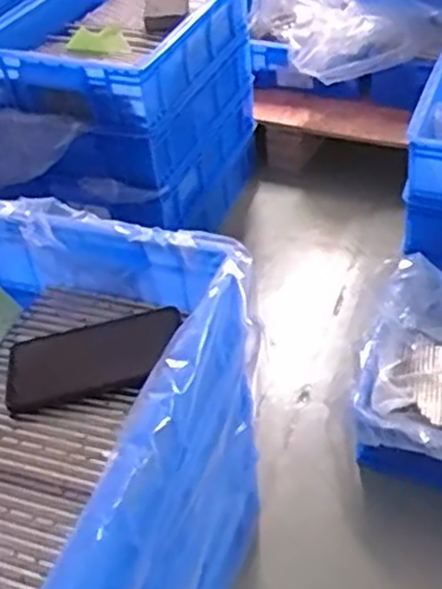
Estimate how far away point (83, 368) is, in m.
0.675
